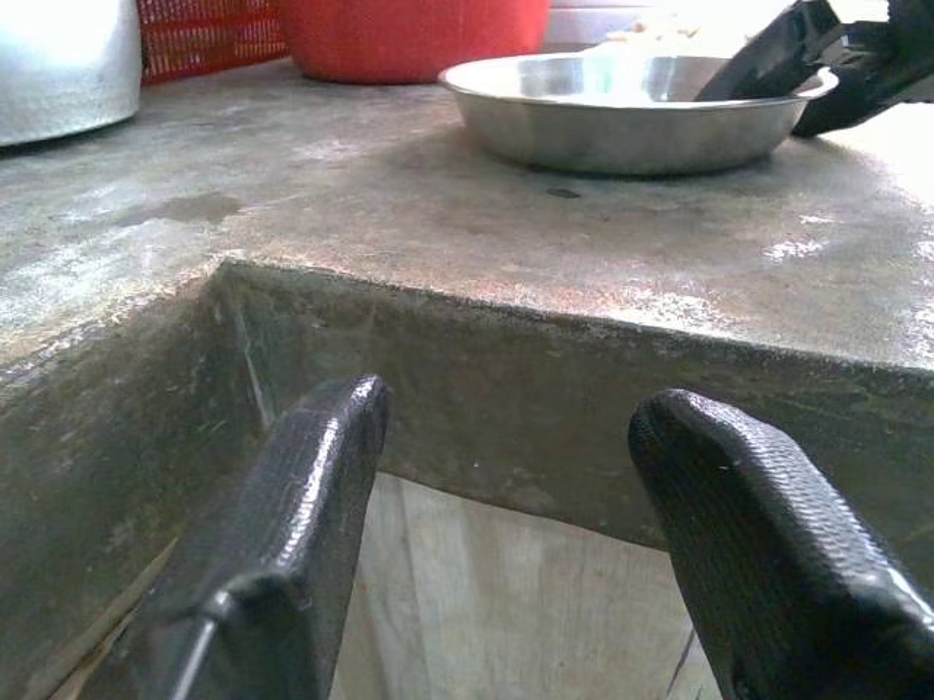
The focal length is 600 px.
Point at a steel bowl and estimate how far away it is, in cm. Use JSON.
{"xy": [594, 88], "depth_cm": 33.2}
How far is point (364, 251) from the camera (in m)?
0.184
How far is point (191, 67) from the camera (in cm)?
53.8
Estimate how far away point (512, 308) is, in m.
0.153
